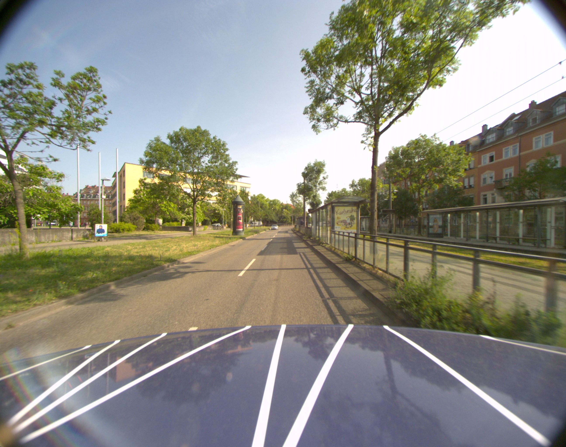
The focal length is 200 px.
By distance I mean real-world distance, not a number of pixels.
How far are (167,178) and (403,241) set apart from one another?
2070 cm

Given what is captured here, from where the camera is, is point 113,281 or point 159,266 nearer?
point 113,281

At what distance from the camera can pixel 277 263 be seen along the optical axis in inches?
335

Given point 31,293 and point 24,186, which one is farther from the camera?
point 24,186

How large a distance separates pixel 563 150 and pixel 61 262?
47709mm

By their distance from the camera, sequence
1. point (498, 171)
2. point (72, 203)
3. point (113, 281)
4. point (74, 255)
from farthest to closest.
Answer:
point (498, 171) → point (72, 203) → point (74, 255) → point (113, 281)

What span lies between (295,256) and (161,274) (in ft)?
19.5

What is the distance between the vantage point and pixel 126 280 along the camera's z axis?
580 centimetres

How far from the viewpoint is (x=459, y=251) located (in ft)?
38.4

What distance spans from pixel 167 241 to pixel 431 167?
25666mm

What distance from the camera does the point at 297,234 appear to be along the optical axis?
2785 centimetres

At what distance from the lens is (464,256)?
10188mm

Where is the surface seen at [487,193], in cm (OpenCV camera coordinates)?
(3501, -556, 3414)

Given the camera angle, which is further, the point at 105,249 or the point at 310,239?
the point at 310,239

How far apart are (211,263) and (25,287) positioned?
5.05m

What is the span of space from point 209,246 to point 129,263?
19.7ft

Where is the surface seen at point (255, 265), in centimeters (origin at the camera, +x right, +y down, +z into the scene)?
(-118, 163, 815)

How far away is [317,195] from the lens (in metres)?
20.6

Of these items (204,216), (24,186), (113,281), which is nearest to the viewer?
(113,281)

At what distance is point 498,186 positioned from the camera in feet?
107

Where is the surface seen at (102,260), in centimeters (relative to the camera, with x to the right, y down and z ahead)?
(-740, 140, 809)

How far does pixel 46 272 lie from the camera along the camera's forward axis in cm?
619

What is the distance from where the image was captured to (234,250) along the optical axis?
42.5ft
